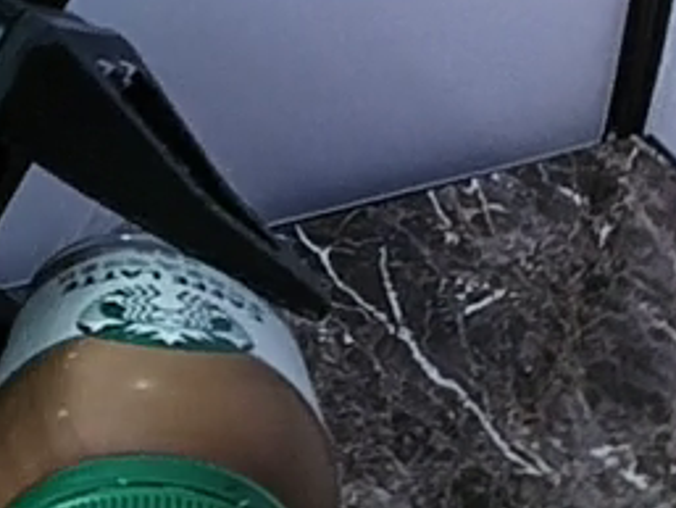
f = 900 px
1. Estimate depth: the spot at [606, 88].
A: 84.3 cm B: 341.1 cm C: 169.5 cm D: 686.2 cm
A
2. Which is the closer of the two, the spot at [382, 64] or the spot at [230, 275]?
A: the spot at [382, 64] B: the spot at [230, 275]
B
3. What's the distance to the spot at [251, 111] from the camera position?
A: 216.4 cm B: 68.9 cm C: 100.9 cm D: 147.8 cm
B
4. How far away from the viewer does the spot at [372, 351] sit?
A: 102.7 cm B: 62.0 cm
B
5. How far does the spot at [585, 454] lie from the point of view of this shot?
A: 115.6 cm B: 56.3 cm
B
